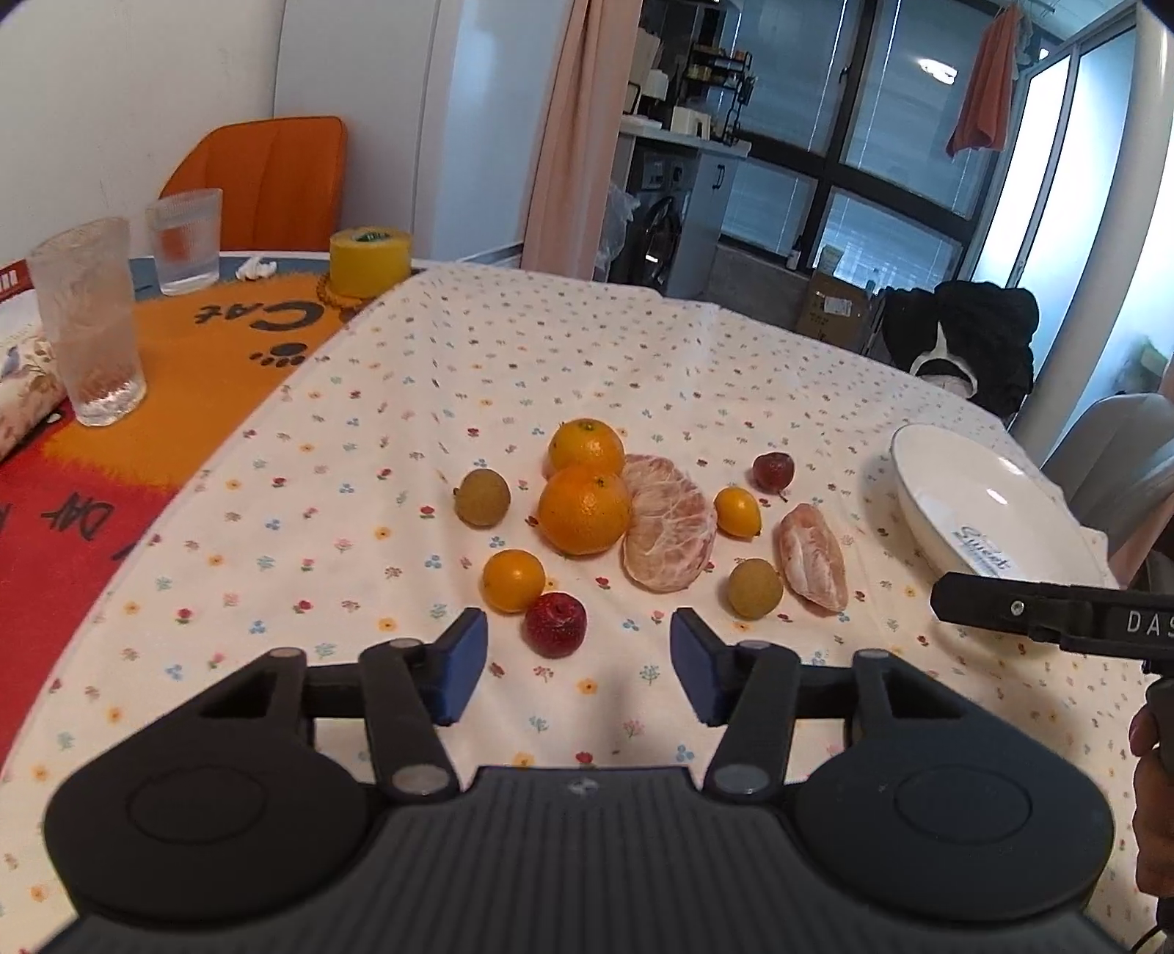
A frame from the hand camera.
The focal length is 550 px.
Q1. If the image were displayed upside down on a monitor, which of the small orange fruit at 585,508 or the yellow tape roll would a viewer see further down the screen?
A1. the yellow tape roll

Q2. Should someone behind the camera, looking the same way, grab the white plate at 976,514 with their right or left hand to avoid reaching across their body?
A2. right

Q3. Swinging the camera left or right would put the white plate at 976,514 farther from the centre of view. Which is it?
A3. left

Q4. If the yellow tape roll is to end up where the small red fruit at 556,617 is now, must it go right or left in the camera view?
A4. right

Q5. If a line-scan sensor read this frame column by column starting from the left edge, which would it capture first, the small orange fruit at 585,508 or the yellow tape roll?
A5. the yellow tape roll

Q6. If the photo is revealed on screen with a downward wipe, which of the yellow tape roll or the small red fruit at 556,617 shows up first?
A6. the yellow tape roll

